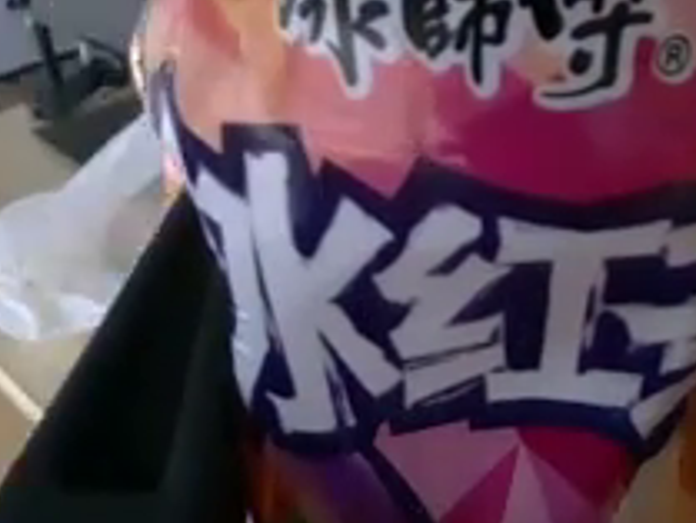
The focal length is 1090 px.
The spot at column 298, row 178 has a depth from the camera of 7.6 cm.
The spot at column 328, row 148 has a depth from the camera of 7.4 cm.
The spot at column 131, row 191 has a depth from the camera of 88.5 cm.
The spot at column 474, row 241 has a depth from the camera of 7.5 cm.
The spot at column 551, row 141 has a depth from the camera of 7.0 cm.
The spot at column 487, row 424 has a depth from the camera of 8.3 cm.
